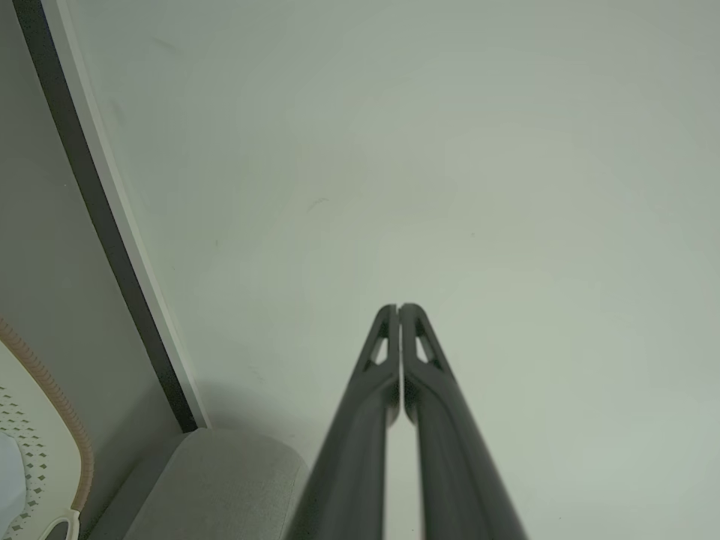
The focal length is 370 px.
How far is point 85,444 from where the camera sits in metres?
0.429

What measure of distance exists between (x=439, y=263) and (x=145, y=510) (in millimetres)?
620

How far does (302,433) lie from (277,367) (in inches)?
7.69

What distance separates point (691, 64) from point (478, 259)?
379 millimetres

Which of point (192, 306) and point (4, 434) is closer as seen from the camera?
point (4, 434)

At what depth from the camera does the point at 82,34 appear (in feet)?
1.681

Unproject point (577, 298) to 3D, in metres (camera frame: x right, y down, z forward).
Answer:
(0.375, 0.049, 0.605)

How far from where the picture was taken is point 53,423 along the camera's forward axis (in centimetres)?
40.1

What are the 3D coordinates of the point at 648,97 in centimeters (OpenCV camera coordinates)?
(38.8, -23.5, 46.5)

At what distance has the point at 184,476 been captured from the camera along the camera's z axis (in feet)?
2.086

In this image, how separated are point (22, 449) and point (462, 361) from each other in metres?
0.635

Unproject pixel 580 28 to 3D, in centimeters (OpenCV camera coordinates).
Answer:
(27.6, -30.5, 44.4)

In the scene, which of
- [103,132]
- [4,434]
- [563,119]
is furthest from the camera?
[103,132]

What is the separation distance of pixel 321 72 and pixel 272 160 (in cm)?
14.0

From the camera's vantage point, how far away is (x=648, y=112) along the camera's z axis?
0.473 m

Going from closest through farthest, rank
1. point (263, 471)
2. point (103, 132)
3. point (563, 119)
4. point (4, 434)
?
point (4, 434), point (563, 119), point (103, 132), point (263, 471)

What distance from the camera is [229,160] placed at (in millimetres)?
568

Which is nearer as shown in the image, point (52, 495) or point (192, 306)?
point (52, 495)

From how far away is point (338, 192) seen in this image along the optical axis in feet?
1.875

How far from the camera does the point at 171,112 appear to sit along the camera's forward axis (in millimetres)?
547

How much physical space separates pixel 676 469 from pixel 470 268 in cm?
72.1

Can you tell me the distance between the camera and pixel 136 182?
600mm
